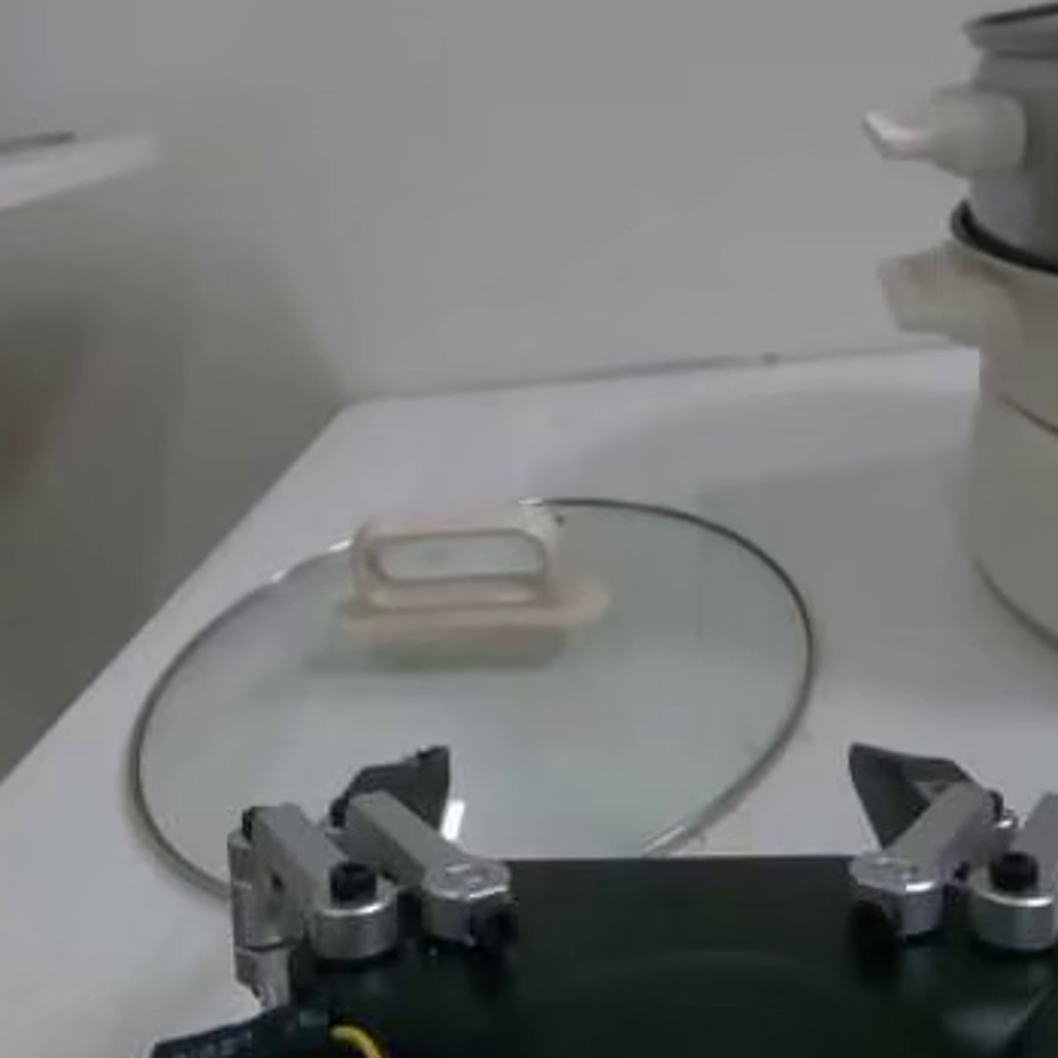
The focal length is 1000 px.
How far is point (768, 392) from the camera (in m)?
0.678
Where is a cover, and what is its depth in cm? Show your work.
Position in the image: (474, 677)
Edge pixels: (134, 722), (813, 655)
Span in pixels = sqrt((813 - 134)^2 + (722 - 655)^2) = 682 px
Physical span ≈ 28.6 cm
Depth = focal length * physical span / span in pixels = 1000 * 28.6 / 682 = 41.9 cm
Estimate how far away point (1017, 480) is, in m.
0.375
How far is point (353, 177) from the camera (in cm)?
69.9
